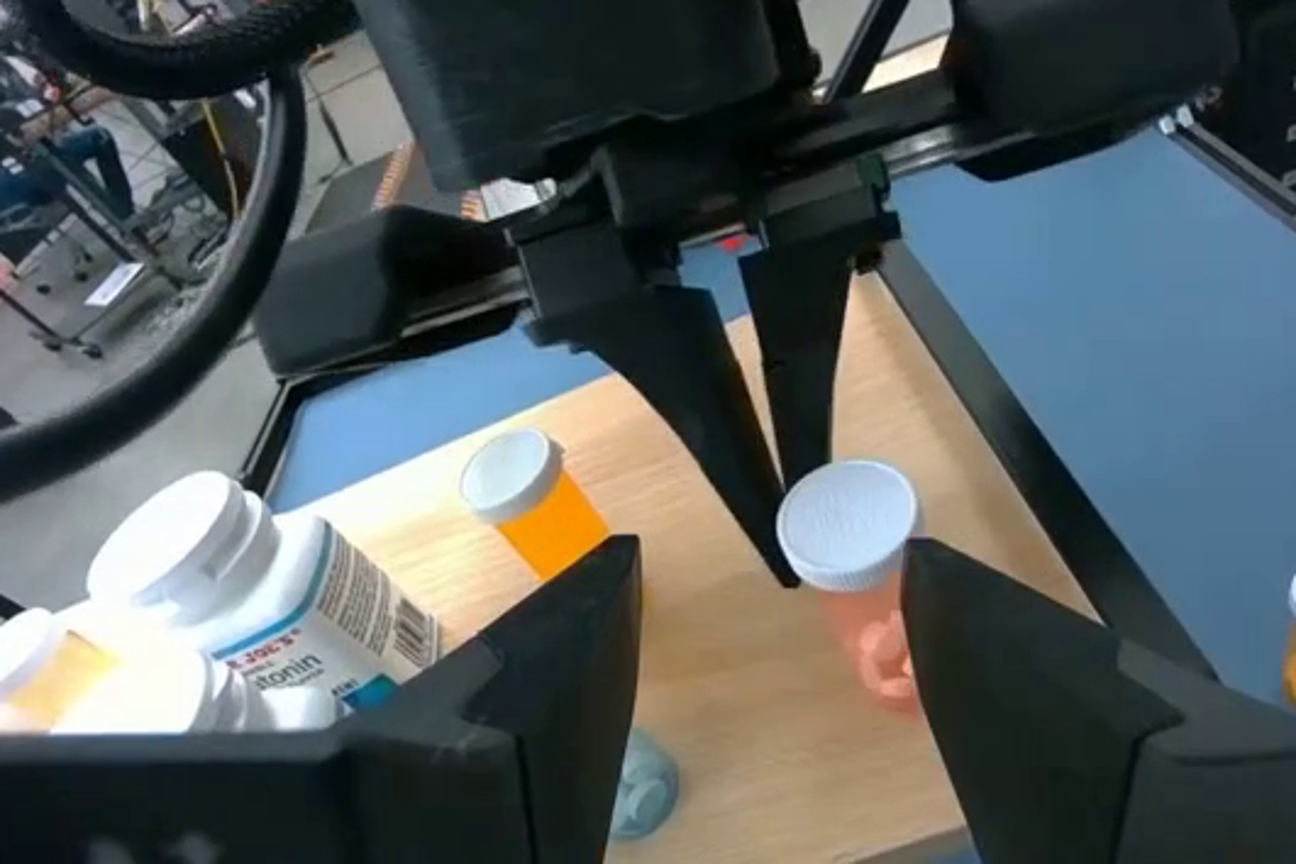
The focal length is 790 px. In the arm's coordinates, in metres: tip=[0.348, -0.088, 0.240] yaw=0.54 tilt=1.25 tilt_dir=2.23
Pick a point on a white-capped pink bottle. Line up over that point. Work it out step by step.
White-capped pink bottle: at (855, 572)
Going straight down, the gripper lands at: (893, 828)
Offset right in the image ≈ 0.008 m (measured in the arm's xy plane; from this camera angle, the point appears left of the landing spot)
Offset up in the image ≈ 0.017 m
Image right, in the arm's axes = (cos(yaw), sin(yaw)) = (cos(0.54), sin(0.54)) = (0.858, 0.514)
Image up, in the arm's axes = (-sin(yaw), cos(yaw)) = (-0.514, 0.858)
Move = offset right × image right + offset up × image up = 0.008 × (0.858, 0.514) + 0.017 × (-0.514, 0.858) = (-0.002, 0.019) m
Goal = tip + move = (0.348, -0.088) + (-0.002, 0.019) = (0.346, -0.069) m
Distance to move = √((-0.002)² + 0.019²) = 0.019 m
Lined up to begin with (within 0.02 m)? 0.019 < 0.02, so yes
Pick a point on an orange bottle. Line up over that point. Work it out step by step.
Orange bottle: at (533, 504)
Going straight down, the gripper lands at: (893, 828)
Offset right in the image ≈ -0.066 m
Offset up in the image ≈ 0.065 m
Image right, in the arm's axes = (cos(yaw), sin(yaw)) = (cos(0.54), sin(0.54)) = (0.858, 0.514)
Image up, in the arm's axes = (-sin(yaw), cos(yaw)) = (-0.514, 0.858)
Move = offset right × image right + offset up × image up = -0.066 × (0.858, 0.514) + 0.065 × (-0.514, 0.858) = (-0.090, 0.022) m
Goal = tip + move = (0.348, -0.088) + (-0.090, 0.022) = (0.258, -0.066) m
Distance to move = √((-0.090)² + 0.022²) = 0.093 m
Lined up to begin with (within 0.02 m)? 0.093 ≥ 0.02, so no
